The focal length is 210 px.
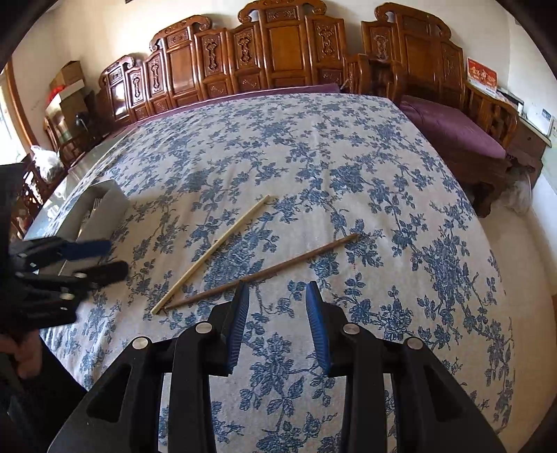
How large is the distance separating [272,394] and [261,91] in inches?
51.27

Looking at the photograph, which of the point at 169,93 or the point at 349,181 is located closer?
the point at 349,181

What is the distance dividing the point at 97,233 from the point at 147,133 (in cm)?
50.2

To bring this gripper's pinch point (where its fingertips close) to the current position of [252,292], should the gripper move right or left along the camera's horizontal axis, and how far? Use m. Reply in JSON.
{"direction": "left", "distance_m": 0.024}

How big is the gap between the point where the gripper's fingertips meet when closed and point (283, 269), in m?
0.073

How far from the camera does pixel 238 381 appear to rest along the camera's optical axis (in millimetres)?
142

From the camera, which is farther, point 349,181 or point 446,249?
point 349,181

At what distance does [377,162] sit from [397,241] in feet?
0.495

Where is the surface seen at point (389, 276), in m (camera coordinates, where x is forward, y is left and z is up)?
(0.181, -0.106, -0.039)

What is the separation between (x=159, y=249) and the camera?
0.784ft

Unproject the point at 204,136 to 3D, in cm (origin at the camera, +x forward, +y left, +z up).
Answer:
(43.2, 16.5, 22.4)

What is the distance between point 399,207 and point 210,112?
1.923 feet

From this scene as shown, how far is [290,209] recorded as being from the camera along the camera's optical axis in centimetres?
25.0

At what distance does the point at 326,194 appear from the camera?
258mm

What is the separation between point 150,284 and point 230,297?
0.101 metres

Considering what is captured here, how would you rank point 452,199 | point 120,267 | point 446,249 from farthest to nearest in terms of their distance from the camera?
point 452,199 → point 446,249 → point 120,267

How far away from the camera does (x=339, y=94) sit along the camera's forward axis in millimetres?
539

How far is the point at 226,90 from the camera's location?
1.104m

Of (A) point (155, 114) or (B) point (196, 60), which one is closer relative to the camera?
(B) point (196, 60)

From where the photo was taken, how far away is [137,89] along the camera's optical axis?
111.8cm

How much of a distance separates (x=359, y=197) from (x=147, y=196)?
1.101 feet

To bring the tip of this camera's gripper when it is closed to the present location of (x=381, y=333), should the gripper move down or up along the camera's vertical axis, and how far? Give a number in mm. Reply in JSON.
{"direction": "down", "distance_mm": 45}

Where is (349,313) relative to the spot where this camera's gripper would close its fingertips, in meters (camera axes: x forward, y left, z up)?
(0.037, -0.060, -0.030)

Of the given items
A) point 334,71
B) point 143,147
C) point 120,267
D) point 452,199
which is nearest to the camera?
point 120,267

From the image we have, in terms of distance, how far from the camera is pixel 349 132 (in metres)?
0.362

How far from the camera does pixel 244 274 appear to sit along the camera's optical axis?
0.205 meters

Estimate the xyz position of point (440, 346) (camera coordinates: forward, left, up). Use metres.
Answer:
(0.128, -0.143, -0.098)
